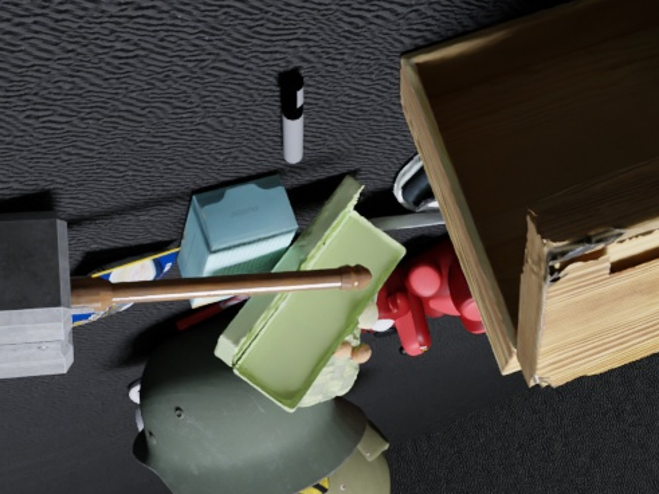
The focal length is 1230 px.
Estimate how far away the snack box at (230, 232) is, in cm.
105.7
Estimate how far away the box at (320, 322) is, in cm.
106.1
